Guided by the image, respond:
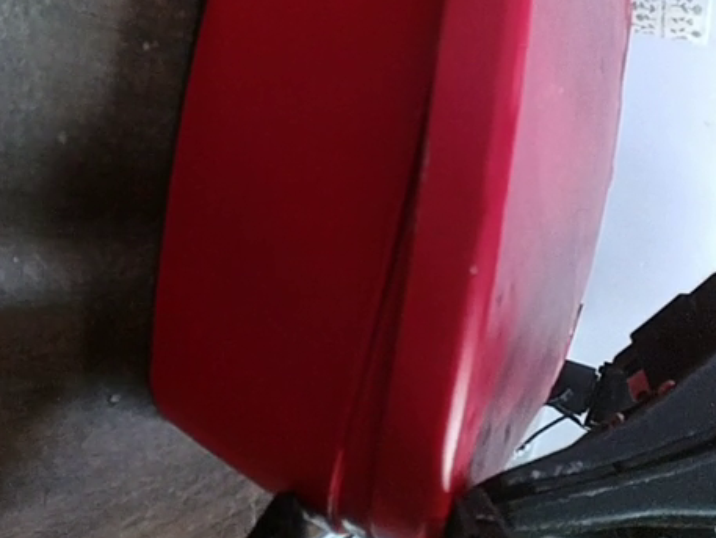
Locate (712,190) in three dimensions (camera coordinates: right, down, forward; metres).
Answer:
(0.533, -0.112, 0.665)

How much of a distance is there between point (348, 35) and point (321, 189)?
0.025m

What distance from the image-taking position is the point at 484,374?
0.081 meters

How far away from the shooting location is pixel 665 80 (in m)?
0.690

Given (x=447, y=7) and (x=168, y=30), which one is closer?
(x=447, y=7)

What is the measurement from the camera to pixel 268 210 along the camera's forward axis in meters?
0.087

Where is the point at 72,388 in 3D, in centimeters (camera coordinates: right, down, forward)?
(-5.9, 2.5, 9.7)

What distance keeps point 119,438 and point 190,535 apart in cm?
5.0

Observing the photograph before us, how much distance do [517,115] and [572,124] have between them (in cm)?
4.8

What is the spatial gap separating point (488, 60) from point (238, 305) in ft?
0.189

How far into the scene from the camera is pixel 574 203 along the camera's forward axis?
0.132m

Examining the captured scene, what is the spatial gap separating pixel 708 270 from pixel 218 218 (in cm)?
80.3

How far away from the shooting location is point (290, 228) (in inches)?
3.34

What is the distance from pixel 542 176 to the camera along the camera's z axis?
0.292 feet

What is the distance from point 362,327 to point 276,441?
2.8cm

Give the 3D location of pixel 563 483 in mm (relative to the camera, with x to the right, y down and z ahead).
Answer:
(40, 43, 93)

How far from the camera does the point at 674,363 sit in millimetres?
148

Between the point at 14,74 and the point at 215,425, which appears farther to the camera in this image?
the point at 215,425

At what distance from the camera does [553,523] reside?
0.290 ft

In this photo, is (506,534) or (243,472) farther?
(243,472)

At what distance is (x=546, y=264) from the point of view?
11.0 cm
